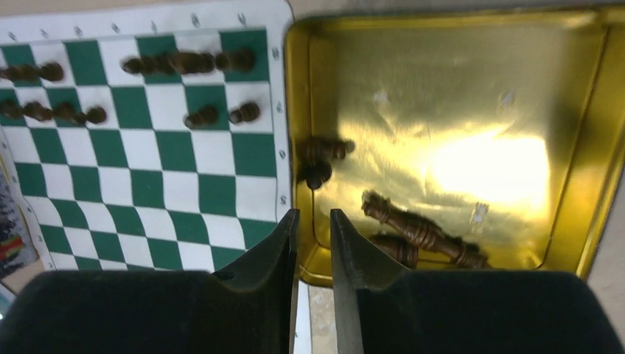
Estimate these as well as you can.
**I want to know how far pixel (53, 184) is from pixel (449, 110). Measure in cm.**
My estimate is 38cm.

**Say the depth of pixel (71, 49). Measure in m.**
I'd say 0.27m.

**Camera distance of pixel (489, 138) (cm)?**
It's roughly 21cm from the lens.

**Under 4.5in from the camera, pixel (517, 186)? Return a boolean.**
False

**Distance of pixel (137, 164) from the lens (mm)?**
Its depth is about 291mm.

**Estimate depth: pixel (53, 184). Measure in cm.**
Looks like 33cm.

